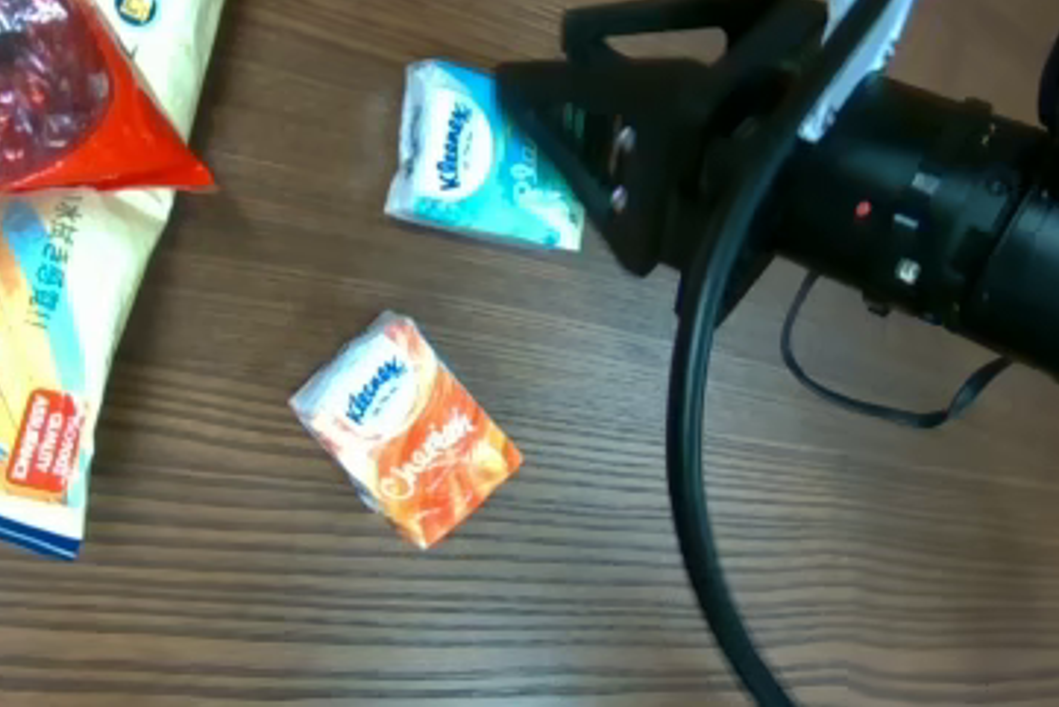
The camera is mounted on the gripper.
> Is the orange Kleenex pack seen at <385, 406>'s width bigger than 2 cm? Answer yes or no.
yes
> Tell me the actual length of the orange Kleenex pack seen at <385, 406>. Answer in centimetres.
The maximum extent of the orange Kleenex pack seen at <385, 406> is roughly 7.4 cm.
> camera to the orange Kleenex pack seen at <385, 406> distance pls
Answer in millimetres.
Along the camera's viewing axis, the orange Kleenex pack seen at <385, 406> is 329 mm out.
